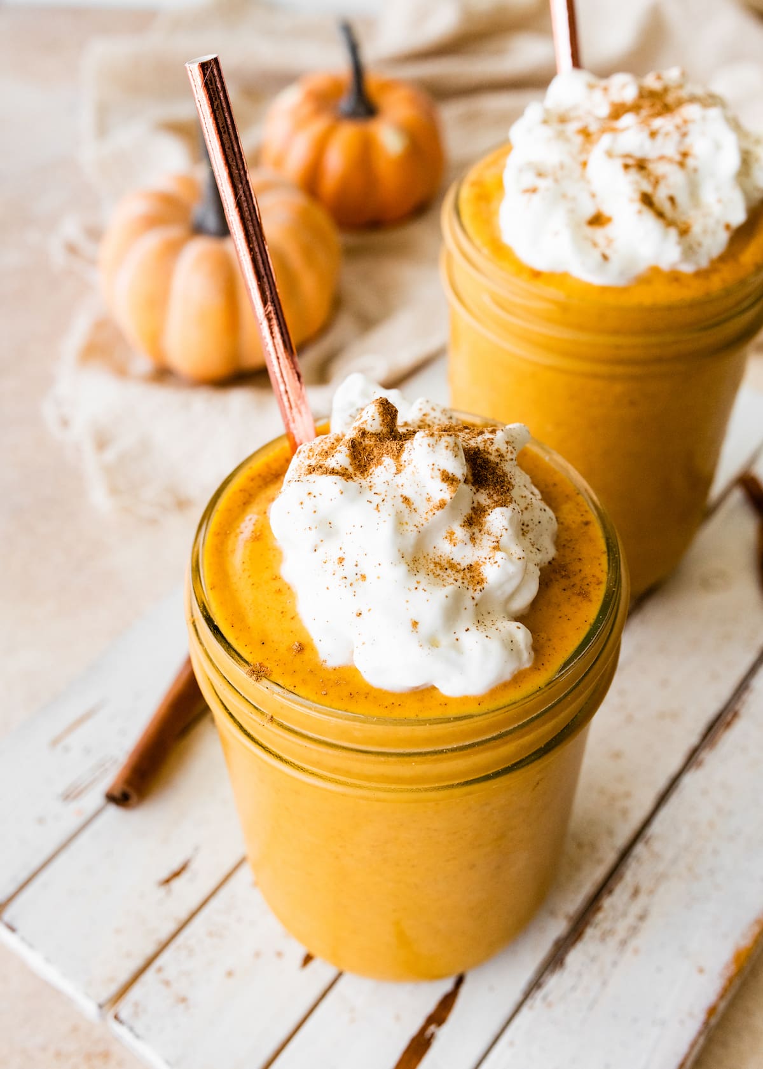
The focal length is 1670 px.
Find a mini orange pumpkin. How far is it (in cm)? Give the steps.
Pixel: (205, 275)
Endpoints: (103, 288), (338, 255)
Apparent span = √((338 - 103)² + (288 - 255)²) = 237 px
Physical span ≈ 8.2 cm
Distance from the camera = focal length × physical span / apparent span = 1670 × 8.2 / 237 = 57.8 cm
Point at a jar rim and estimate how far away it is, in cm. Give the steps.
Pixel: (347, 716)
Endpoints: (205, 623), (626, 607)
Apparent span = √((626 - 205)² + (623 - 607)²) = 421 px
Physical span ≈ 7.8 cm
Distance from the camera = focal length × physical span / apparent span = 1670 × 7.8 / 421 = 30.9 cm
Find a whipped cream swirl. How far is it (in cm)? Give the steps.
Pixel: (414, 542)
Endpoints: (347, 382), (475, 693)
Apparent span = √((475 - 347)² + (693 - 382)²) = 336 px
Physical span ≈ 6.2 cm
Distance from the camera = focal length × physical span / apparent span = 1670 × 6.2 / 336 = 30.8 cm
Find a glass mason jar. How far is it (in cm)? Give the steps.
Pixel: (405, 794)
Endpoints: (238, 807), (576, 782)
Apparent span = √((576 - 238)² + (807 - 782)²) = 339 px
Physical span ≈ 6.5 cm
Distance from the camera = focal length × physical span / apparent span = 1670 × 6.5 / 339 = 32.0 cm
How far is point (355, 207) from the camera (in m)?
0.66
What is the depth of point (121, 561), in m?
0.53
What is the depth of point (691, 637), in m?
0.44
